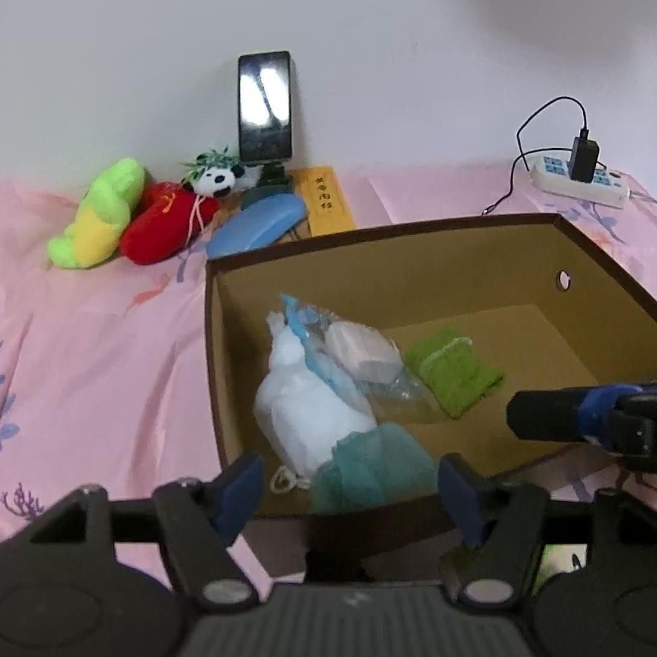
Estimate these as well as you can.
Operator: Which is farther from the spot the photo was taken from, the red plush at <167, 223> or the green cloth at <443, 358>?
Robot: the red plush
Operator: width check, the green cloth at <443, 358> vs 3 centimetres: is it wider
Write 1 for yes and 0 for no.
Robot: 1
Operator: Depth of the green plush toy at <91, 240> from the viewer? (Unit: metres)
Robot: approx. 0.488 metres
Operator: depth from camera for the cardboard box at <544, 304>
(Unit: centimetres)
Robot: approx. 44.8 centimetres
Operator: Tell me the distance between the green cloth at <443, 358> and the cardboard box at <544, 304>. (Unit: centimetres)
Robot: approx. 16.9 centimetres
